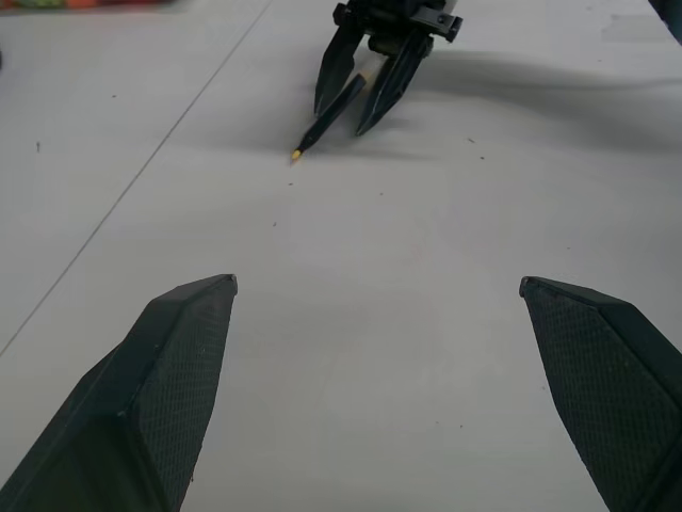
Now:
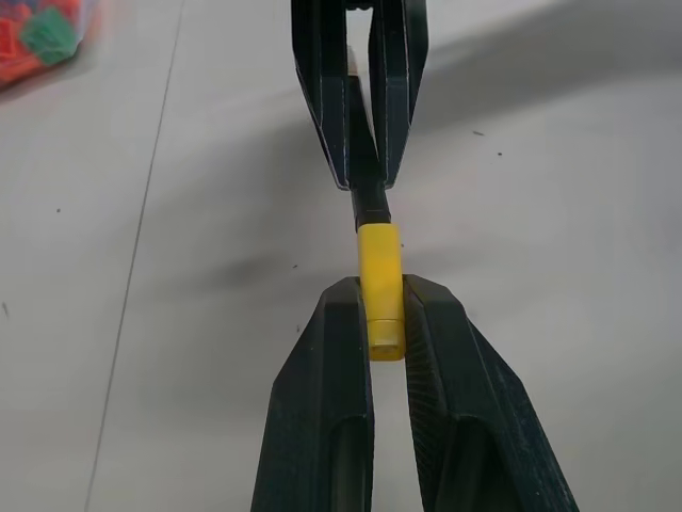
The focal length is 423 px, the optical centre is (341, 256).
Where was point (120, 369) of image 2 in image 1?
[114, 212]
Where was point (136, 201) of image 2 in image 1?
[180, 107]
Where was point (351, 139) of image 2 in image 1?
moved
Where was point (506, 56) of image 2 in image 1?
[513, 97]
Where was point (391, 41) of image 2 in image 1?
moved
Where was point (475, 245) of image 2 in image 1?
[432, 207]
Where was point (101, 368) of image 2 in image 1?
[98, 207]
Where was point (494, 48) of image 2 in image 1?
[506, 89]
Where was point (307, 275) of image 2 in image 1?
[293, 190]
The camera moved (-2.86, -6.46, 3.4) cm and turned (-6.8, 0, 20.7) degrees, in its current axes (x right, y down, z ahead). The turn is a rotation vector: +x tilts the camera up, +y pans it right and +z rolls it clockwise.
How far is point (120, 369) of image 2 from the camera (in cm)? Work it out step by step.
Match in image 1: (114, 212)
Lens distortion: small
With the camera's turn undone = (114, 212) rotated by (6.8, 0, -20.7) degrees = (102, 246)
Shift in y = 246 − 369 = -123 px
Pixels from centre = 246 − 256 = -10 px
Depth = (focal length × move down − pixels from centre × move ahead) / shift = (423 × (-6.46) − (-10) × 3.4) / (-123) = (-2732.58 − (-34)) / (-123) = -2698.58 / (-123) = 21.9 cm
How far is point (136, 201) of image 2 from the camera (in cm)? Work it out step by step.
Match in image 1: (180, 107)
Lens distortion: small
With the camera's turn undone = (180, 107) rotated by (6.8, 0, -20.7) degrees = (120, 120)
Shift in y = 120 − 201 = -81 px
Pixels from centre = 120 − 256 = -136 px
Depth = (focal length × move down − pixels from centre × move ahead) / shift = (423 × (-6.46) − (-136) × 3.4) / (-81) = (-2732.58 − (-462.4)) / (-81) = -2270.18 / (-81) = 28.0 cm
